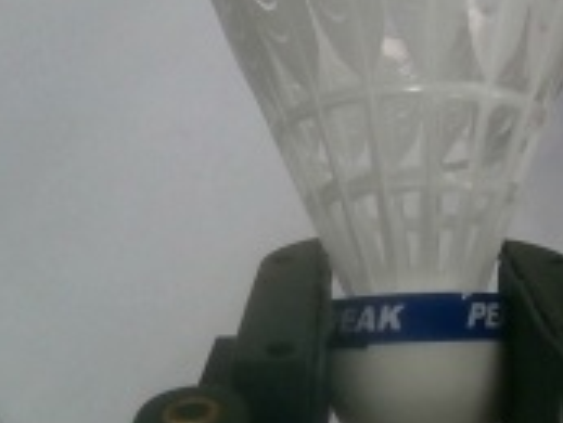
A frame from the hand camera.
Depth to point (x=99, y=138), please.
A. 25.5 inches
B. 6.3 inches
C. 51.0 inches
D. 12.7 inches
D

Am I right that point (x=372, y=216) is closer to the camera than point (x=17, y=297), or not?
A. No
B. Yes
B

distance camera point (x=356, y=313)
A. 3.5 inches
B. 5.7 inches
A

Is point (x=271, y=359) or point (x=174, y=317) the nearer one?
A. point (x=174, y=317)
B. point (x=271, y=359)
B

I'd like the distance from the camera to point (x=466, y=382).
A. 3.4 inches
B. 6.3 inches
A

